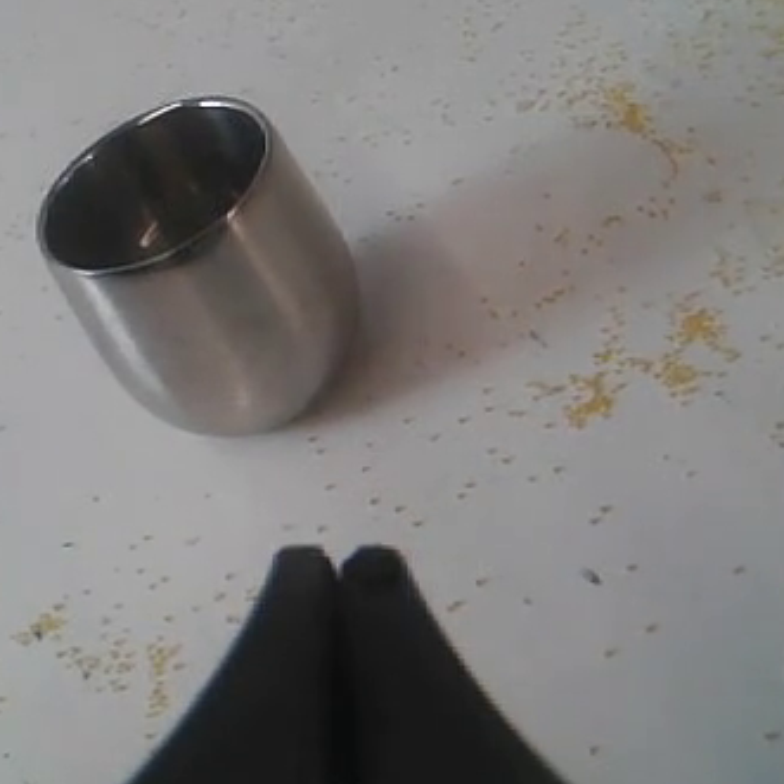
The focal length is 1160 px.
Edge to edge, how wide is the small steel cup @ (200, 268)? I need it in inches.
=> 2.8 inches.
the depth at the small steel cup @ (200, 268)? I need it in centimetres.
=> 27.9 centimetres.
